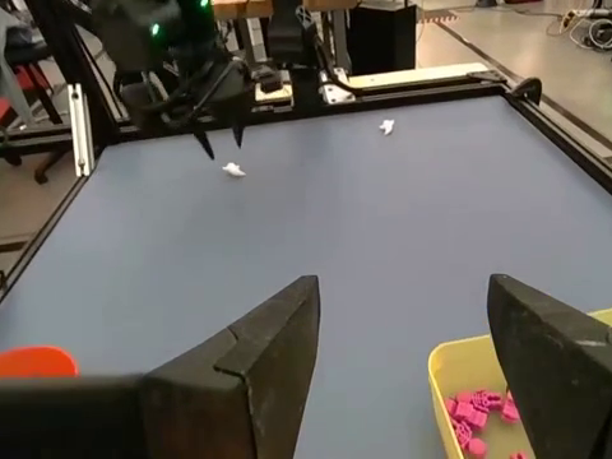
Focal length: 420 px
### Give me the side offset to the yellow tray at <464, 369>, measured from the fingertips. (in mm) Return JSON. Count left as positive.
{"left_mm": -62}

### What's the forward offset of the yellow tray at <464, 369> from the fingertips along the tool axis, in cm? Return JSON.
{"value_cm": 15.4}

